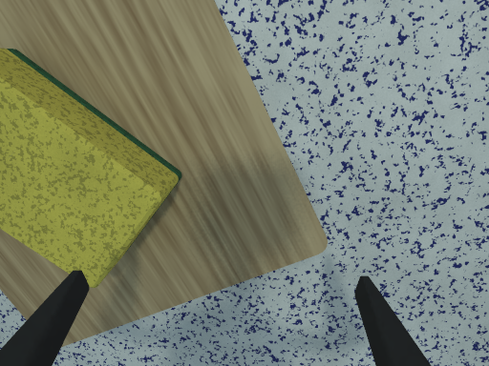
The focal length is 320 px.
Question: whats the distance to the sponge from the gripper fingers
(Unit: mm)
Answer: 89

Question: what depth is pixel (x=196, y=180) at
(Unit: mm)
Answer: 187

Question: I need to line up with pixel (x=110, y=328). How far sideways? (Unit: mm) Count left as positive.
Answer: 90

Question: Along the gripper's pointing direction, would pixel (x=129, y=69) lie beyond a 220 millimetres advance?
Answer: Nope.

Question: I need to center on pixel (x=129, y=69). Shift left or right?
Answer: left

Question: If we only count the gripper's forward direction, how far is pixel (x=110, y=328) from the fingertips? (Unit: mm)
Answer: 46

